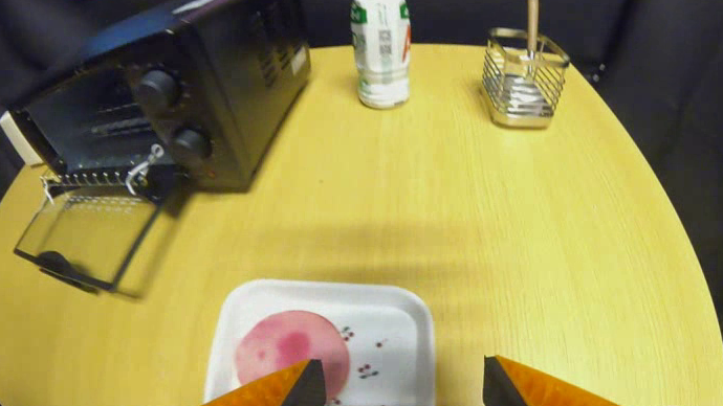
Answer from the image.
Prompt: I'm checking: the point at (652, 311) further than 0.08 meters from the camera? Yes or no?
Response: yes

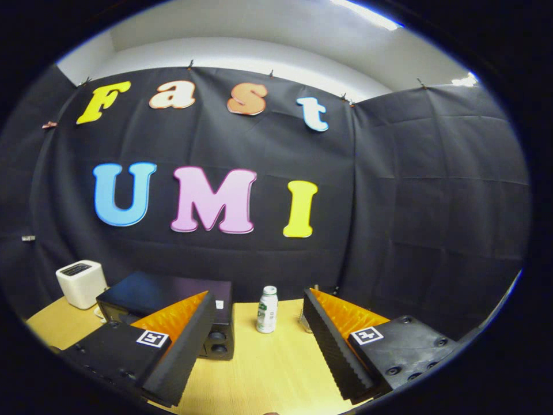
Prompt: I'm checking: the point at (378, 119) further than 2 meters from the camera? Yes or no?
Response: no

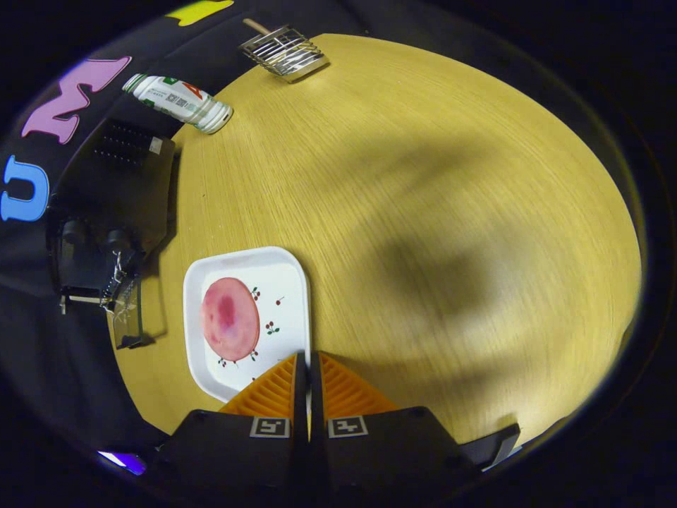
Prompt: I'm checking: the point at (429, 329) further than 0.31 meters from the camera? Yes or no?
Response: no

